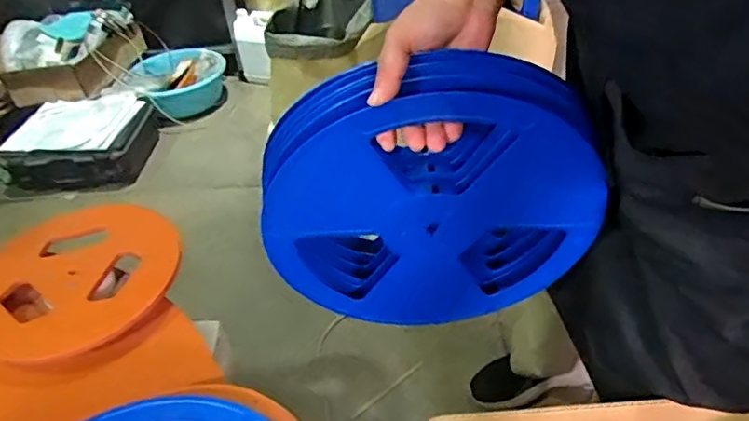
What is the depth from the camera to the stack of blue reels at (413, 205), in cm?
57.9
